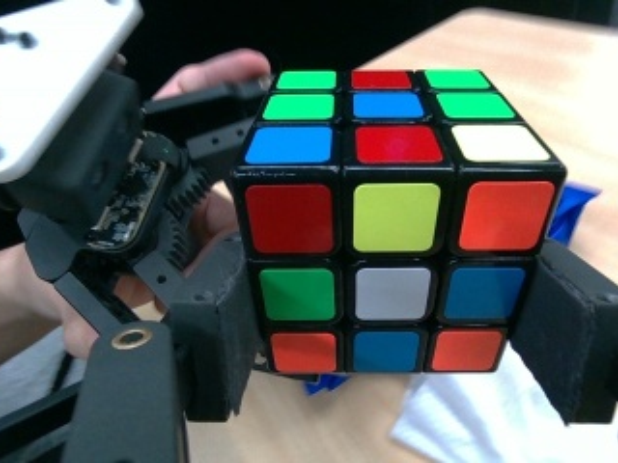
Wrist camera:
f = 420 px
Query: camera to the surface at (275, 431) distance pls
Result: 24.0 centimeters.
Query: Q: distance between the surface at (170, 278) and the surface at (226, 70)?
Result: 11.2 centimeters.
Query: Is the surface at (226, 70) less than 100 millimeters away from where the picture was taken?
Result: No.
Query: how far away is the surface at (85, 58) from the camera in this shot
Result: 10.9 centimeters.
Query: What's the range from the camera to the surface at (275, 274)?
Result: 8.4 centimeters.
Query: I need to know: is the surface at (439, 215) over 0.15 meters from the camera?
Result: No.
